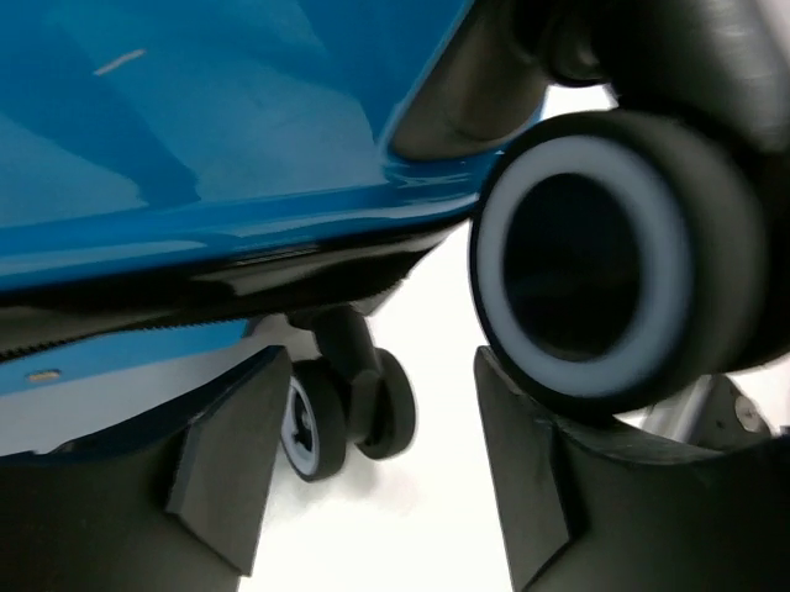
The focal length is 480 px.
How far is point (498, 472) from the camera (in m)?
0.122
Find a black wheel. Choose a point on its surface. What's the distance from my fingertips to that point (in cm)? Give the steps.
Where the fingertips would meet: at (379, 355), depth ≈ 14.9 cm
Black wheel: at (390, 437), depth ≈ 21.6 cm
Forward = object depth - fingertip depth = 21.6 - 14.9 = 6.7 cm
Right of the fingertips ≈ 0.2 cm
Down from the fingertips ≈ 4.4 cm
Straight-line distance = sqrt(forward^2 + right^2 + down^2) = sqrt(6.7^2 + 0.2^2 + 4.4^2) = 8.0 cm
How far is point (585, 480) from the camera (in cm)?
6.5
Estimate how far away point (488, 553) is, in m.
0.265
